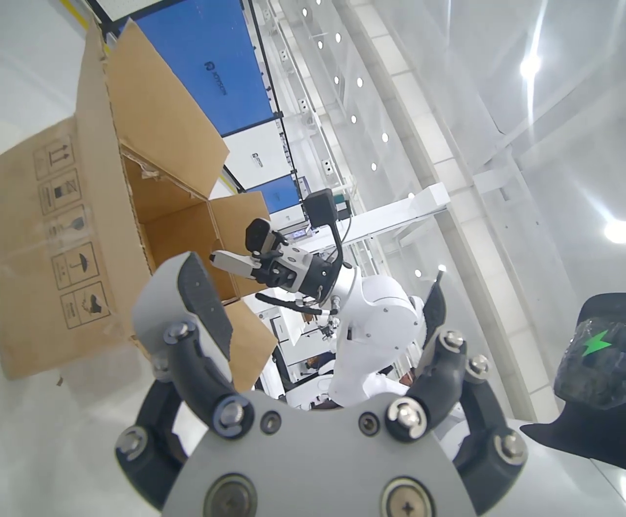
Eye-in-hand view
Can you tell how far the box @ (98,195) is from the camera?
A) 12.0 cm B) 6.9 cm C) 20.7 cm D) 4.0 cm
C)
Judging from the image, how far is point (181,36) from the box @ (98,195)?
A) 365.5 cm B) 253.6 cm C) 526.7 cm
B)
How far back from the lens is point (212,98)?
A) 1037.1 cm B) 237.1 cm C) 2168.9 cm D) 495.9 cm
B)
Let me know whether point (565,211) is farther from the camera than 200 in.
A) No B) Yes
A)
